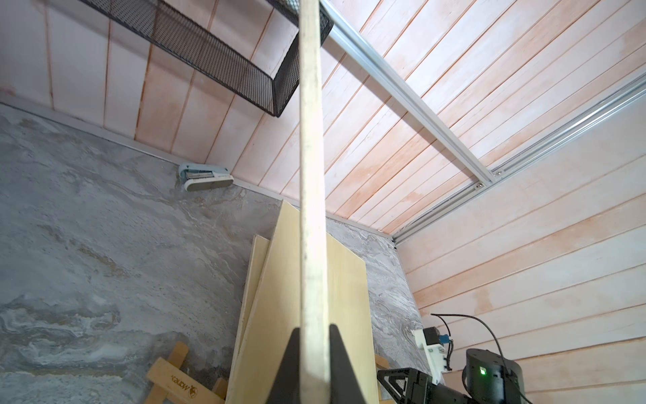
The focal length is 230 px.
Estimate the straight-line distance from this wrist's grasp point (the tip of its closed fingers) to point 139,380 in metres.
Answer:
0.330

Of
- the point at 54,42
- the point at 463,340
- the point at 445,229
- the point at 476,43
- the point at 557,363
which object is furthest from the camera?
the point at 445,229

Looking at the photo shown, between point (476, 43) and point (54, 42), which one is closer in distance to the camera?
point (54, 42)

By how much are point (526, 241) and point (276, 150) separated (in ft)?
2.405

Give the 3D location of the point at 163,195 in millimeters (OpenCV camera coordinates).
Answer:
(-290, -20, 425)

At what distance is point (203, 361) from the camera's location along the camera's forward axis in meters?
0.332

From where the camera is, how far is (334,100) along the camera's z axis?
1.545 ft

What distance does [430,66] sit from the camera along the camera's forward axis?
1.504ft

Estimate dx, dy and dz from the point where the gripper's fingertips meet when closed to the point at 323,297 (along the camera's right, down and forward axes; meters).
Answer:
(0.002, -0.024, -0.025)

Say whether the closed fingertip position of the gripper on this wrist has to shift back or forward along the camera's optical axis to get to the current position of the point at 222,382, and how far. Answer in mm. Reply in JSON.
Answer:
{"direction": "forward", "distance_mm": 229}

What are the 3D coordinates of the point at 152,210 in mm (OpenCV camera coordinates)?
(-290, 6, 400)

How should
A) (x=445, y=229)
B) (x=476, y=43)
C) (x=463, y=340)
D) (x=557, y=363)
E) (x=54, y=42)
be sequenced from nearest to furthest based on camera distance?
(x=54, y=42) < (x=476, y=43) < (x=557, y=363) < (x=463, y=340) < (x=445, y=229)

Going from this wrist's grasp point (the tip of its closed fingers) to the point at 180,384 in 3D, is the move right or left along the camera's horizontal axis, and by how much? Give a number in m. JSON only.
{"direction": "left", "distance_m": 0.165}

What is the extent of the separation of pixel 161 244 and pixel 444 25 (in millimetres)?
609

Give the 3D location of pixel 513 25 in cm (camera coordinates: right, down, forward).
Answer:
(36.9, -31.8, 42.5)

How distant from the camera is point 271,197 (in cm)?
59.5

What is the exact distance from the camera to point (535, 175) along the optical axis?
2.156ft

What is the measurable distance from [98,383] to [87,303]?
0.301 feet

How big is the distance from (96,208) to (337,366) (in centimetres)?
45.0

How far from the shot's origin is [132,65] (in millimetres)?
357

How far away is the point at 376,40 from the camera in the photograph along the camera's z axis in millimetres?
404

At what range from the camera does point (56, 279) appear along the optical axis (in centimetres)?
28.4

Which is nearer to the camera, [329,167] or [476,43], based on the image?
[476,43]

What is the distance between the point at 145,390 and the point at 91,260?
7.02 inches

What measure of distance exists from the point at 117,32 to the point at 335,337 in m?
0.473

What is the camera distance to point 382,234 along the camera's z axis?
2.790 feet

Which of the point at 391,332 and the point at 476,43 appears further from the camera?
the point at 391,332
